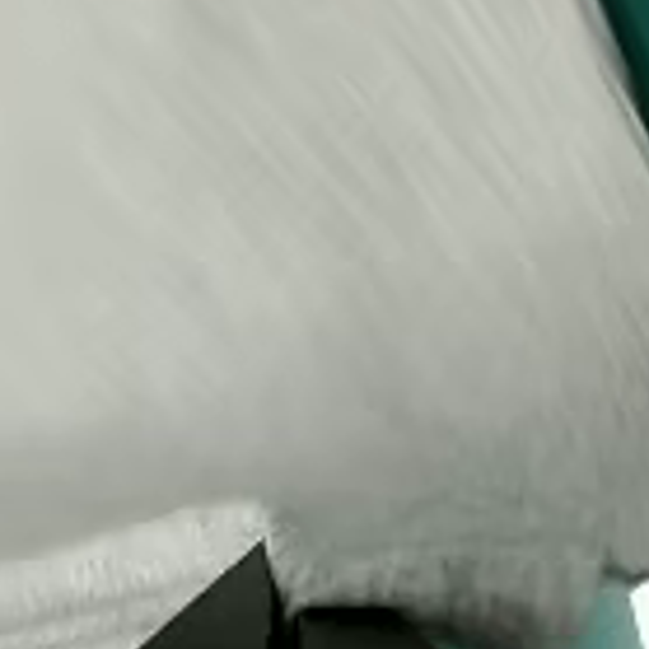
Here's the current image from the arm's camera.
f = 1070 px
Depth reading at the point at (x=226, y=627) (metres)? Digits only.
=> 0.151
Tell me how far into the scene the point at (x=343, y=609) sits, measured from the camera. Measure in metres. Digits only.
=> 0.159
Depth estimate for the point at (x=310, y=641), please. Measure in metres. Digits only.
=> 0.149
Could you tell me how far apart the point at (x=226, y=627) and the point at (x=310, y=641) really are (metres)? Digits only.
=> 0.012
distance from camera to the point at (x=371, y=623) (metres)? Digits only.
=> 0.153
